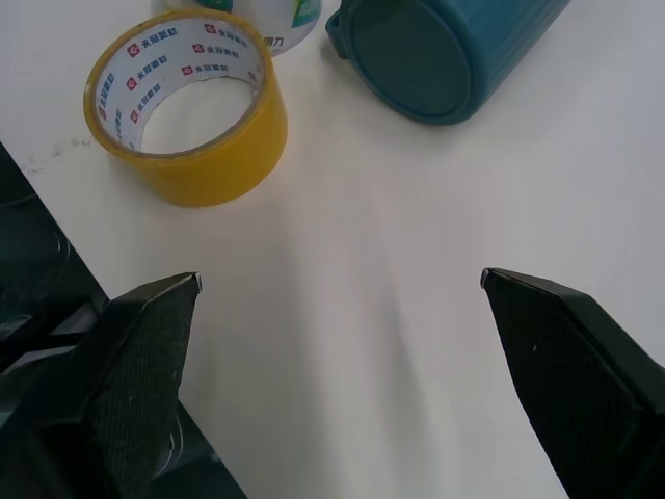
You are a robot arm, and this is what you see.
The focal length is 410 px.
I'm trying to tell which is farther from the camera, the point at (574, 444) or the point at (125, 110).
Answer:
the point at (125, 110)
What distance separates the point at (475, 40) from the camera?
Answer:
147 millimeters
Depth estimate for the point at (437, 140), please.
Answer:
199 millimeters
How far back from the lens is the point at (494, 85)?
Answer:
166 millimeters
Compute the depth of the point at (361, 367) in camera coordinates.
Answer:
168 millimeters
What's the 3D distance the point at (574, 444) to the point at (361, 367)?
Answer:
105 millimeters
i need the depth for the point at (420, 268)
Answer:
180 millimeters
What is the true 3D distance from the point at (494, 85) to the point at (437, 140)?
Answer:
39 millimeters
